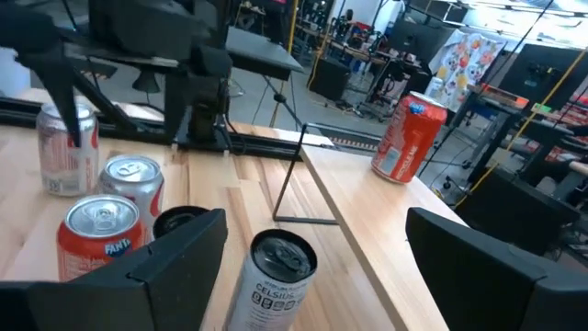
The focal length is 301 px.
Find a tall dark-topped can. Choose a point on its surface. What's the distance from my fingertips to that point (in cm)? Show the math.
Where the fingertips would meet: pixel (321, 217), depth ≈ 10.9 cm
Tall dark-topped can: pixel (279, 275), depth ≈ 21.4 cm
Forward = object depth − fingertip depth = 21.4 − 10.9 = 10.5 cm
Right of the fingertips ≈ -2.0 cm
Down from the fingertips ≈ 5.9 cm
Distance = √(forward² + right² + down²) = √(10.5² + (-2.0)² + 5.9²) = 12.2 cm
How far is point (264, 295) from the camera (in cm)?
21.6
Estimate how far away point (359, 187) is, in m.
0.390
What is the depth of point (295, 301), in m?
0.223
